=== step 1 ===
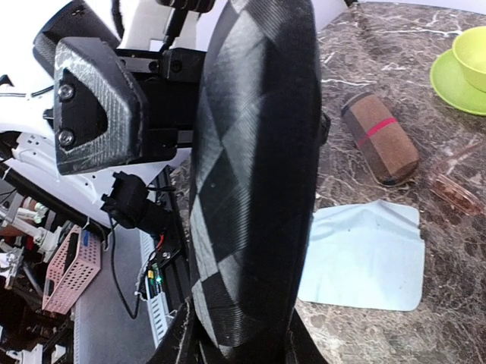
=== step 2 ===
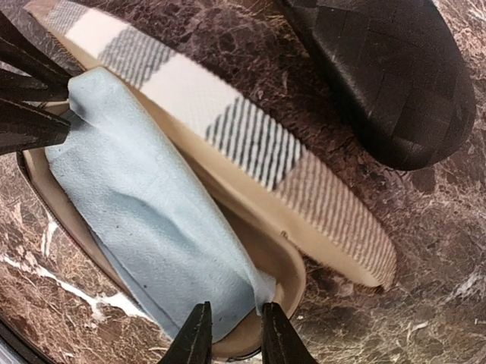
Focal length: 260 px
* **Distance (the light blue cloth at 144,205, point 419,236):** 0.13 meters
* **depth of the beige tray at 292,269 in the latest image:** 0.10 meters
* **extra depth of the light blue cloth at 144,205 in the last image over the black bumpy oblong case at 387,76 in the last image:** 0.03 meters
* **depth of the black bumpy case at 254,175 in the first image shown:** 0.04 meters
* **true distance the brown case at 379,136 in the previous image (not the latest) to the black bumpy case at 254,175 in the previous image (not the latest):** 0.28 meters
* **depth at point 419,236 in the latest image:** 0.11 meters
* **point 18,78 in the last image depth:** 0.08 meters
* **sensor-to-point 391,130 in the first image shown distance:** 0.26 meters
